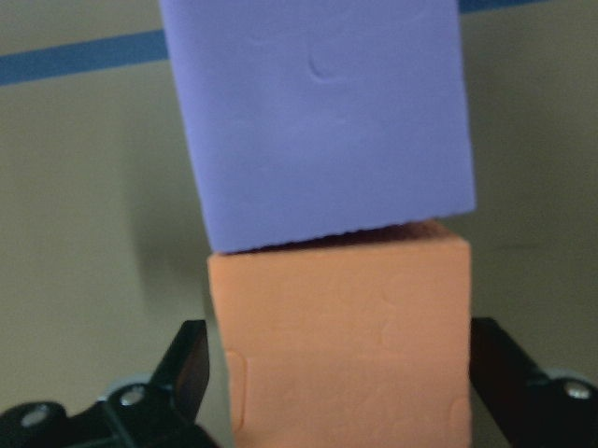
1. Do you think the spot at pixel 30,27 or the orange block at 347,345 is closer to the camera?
Should be the orange block at 347,345.
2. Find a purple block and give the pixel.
322,112
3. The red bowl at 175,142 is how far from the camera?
I can't tell, because I don't see any red bowl.
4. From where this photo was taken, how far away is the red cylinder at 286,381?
This photo doesn't show any red cylinder.
